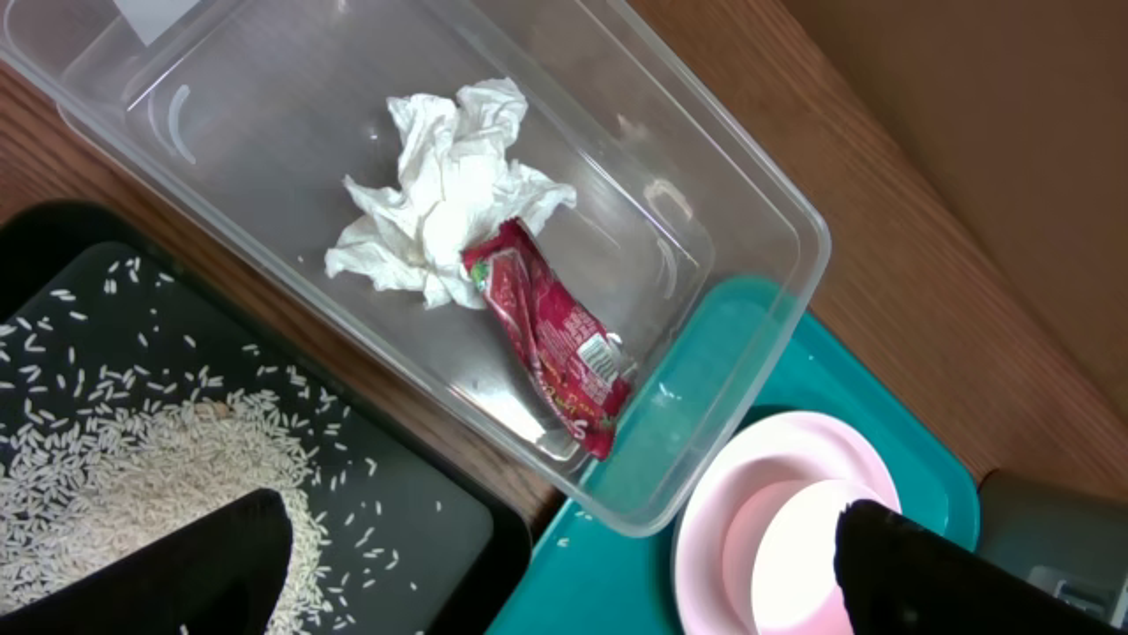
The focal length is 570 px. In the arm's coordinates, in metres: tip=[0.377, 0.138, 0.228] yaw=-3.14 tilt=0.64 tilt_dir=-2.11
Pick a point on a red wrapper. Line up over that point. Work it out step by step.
Red wrapper: at (566, 350)
Going straight down, the gripper lands at: (408, 413)
Offset right in the picture ≈ 0.080 m
Offset up in the picture ≈ 0.036 m
Picture right, in the arm's axes = (cos(yaw), sin(yaw)) = (cos(-3.14), sin(-3.14)) = (-1.000, -0.002)
Picture up, in the arm's axes = (-sin(yaw), cos(yaw)) = (0.002, -1.000)
Move = offset right × picture right + offset up × picture up = 0.080 × (-1.000, -0.002) + 0.036 × (0.002, -1.000) = (-0.080, -0.036) m
New position = tip + move = (0.377, 0.138) + (-0.080, -0.036) = (0.297, 0.102) m
Distance to move = √((-0.080)² + (-0.036)²) = 0.088 m
Lined up already (within 0.02 m)? 0.088 ≥ 0.02, so no
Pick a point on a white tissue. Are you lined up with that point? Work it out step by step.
White tissue: at (467, 193)
Going straight down, the gripper lands at: (408, 413)
Offset right in the picture ≈ 0.018 m
Offset up in the picture ≈ 0.109 m
Picture right, in the arm's axes = (cos(yaw), sin(yaw)) = (cos(-3.14), sin(-3.14)) = (-1.000, -0.002)
Picture up, in the arm's axes = (-sin(yaw), cos(yaw)) = (0.002, -1.000)
Move = offset right × picture right + offset up × picture up = 0.018 × (-1.000, -0.002) + 0.109 × (0.002, -1.000) = (-0.018, -0.109) m
New position = tip + move = (0.377, 0.138) + (-0.018, -0.109) = (0.359, 0.029) m
Distance to move = √((-0.018)² + (-0.109)²) = 0.110 m
Lined up (within 0.02 m)? 0.110 ≥ 0.02, so no
